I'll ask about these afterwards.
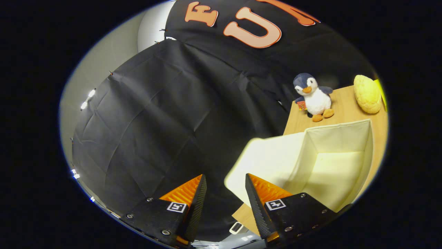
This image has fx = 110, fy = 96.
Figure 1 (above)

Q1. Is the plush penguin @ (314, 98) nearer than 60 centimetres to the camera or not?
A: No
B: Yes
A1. B

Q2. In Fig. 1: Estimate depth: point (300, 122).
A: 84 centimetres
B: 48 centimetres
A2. B

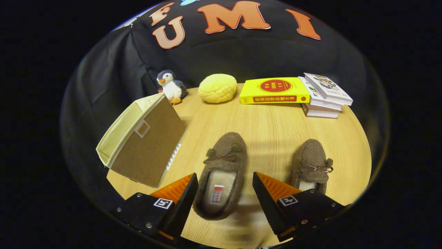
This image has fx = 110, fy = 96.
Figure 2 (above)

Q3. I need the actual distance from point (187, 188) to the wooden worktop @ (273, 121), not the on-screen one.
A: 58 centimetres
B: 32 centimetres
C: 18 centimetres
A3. B

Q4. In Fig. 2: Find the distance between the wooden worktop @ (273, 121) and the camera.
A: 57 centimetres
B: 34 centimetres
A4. B

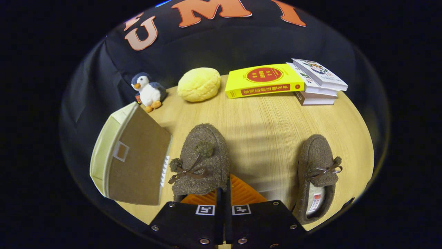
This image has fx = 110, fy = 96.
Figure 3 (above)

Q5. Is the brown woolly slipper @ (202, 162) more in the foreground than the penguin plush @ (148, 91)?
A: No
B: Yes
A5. B

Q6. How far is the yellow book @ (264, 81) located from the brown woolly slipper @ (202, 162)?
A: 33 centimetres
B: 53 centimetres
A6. A

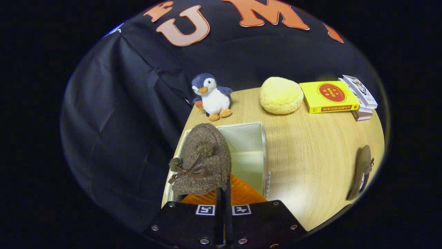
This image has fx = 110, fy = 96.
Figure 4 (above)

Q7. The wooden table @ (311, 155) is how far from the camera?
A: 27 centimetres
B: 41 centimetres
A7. A

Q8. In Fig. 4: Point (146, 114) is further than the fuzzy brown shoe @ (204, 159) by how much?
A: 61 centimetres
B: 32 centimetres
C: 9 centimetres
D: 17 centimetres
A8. A

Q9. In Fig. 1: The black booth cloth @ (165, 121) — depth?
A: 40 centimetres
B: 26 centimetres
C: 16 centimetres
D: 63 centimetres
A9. D

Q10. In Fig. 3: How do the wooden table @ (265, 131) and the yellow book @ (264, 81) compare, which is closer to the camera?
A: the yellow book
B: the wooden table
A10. B

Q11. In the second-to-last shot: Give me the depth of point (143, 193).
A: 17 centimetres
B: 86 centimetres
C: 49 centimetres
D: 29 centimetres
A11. A

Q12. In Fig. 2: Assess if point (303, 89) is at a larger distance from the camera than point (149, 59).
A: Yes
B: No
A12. B

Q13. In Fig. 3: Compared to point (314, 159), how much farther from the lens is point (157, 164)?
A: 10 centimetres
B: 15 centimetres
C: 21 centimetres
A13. A

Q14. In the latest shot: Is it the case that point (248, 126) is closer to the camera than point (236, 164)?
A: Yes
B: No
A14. A

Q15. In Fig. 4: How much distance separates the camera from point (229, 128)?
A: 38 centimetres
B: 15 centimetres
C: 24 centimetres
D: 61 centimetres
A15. C

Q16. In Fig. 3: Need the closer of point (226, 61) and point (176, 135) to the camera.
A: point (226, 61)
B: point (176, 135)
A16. B

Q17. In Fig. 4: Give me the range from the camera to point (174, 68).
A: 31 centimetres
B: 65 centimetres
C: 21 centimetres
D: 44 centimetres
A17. B

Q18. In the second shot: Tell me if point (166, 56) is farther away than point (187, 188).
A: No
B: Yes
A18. B

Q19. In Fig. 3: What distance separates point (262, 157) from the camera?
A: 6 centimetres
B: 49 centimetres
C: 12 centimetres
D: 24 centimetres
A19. D

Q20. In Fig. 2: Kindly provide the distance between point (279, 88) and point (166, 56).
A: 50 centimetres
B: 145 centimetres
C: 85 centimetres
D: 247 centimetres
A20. C

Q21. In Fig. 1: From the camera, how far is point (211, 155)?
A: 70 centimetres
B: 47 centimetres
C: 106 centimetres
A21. A

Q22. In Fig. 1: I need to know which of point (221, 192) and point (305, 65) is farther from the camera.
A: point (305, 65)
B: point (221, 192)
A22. B

